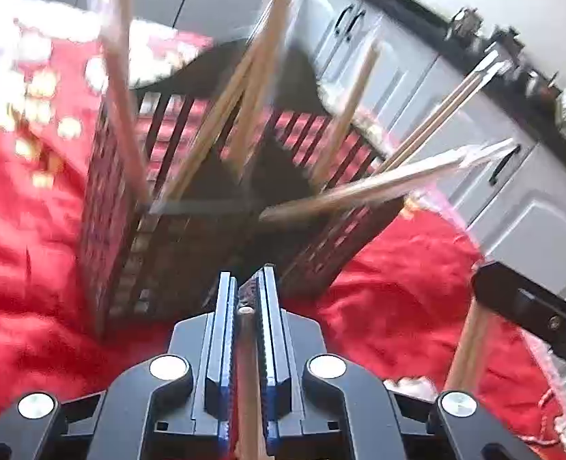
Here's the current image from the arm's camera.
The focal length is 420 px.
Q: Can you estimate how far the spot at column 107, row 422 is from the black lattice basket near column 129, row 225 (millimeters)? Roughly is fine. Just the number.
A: 109
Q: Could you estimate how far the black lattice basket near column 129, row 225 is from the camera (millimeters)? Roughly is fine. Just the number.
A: 161
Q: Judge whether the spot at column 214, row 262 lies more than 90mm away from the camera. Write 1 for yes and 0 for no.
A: 1
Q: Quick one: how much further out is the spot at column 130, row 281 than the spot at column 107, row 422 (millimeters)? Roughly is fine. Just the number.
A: 130
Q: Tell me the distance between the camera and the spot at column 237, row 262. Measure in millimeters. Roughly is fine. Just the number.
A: 226
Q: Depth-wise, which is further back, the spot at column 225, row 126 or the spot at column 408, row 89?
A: spot at column 408, row 89
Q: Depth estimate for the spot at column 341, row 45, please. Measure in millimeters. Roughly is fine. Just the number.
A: 1355
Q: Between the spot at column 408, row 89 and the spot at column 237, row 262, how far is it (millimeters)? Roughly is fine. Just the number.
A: 1095
